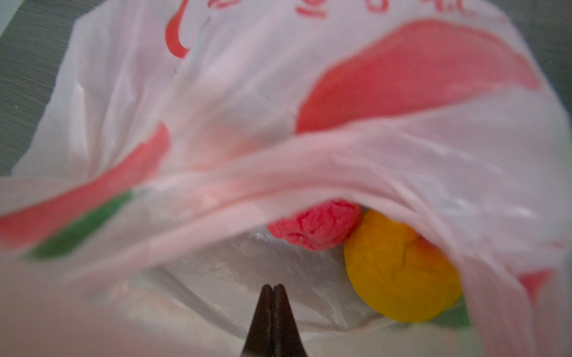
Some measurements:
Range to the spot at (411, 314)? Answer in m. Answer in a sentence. The spot at (411, 314) is at a depth of 0.134 m.
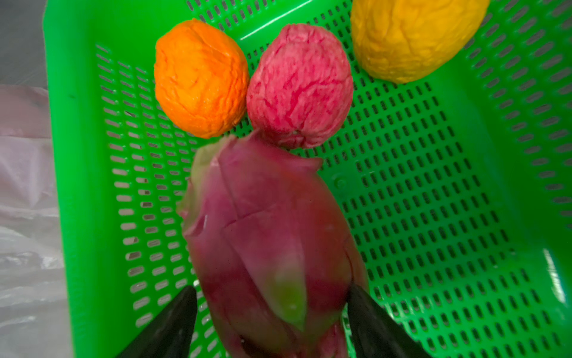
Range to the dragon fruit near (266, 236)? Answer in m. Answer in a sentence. The dragon fruit near (266, 236) is at a depth of 0.073 m.
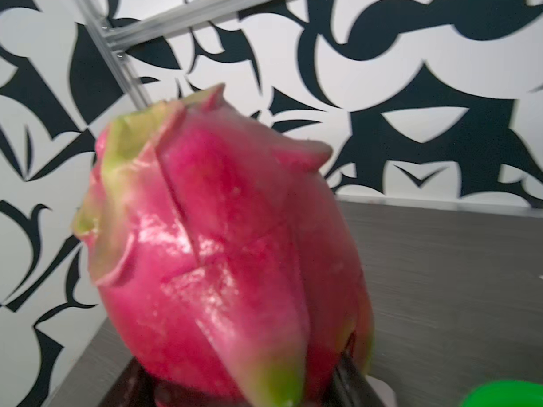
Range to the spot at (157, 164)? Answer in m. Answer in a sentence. The spot at (157, 164) is at a depth of 0.061 m.
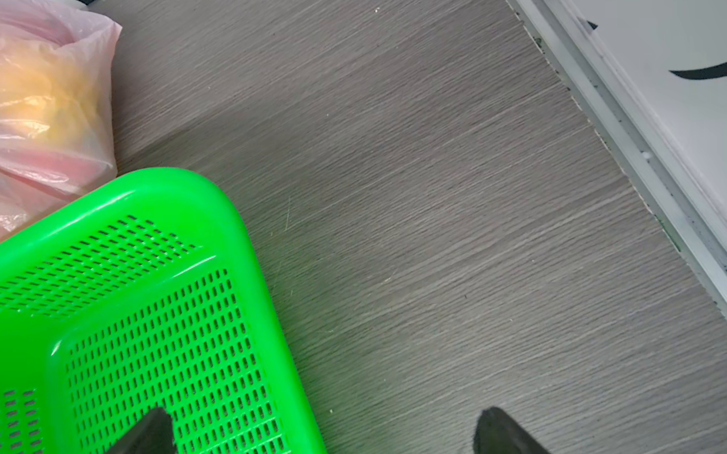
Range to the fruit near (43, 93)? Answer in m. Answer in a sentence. The fruit near (43, 93) is at a depth of 0.250 m.
